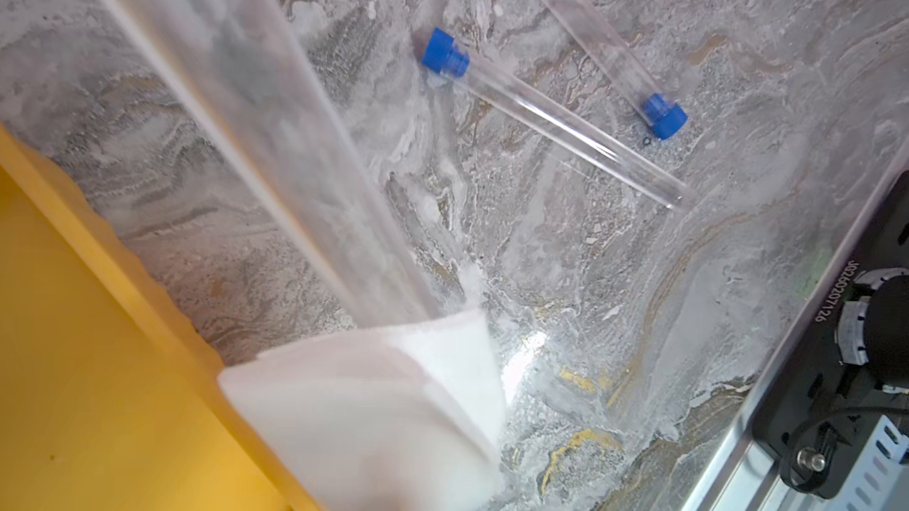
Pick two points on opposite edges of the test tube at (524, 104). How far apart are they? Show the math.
Real size ~ 15.8 cm
Edges: (428, 44), (684, 204)
Apparent size = sqrt((684 - 428)**2 + (204 - 44)**2) = 302 px
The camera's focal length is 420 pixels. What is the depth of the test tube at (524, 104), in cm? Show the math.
Depth = focal length * real size / apparent size = 420 * 15.8 / 302 = 22.0 cm
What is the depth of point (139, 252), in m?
0.179
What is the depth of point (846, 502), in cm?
26.9
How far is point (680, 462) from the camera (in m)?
0.243
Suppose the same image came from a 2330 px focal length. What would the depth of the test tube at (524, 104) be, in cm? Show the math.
Depth = focal length * real size / apparent size = 2330 * 15.8 / 302 = 121.9 cm
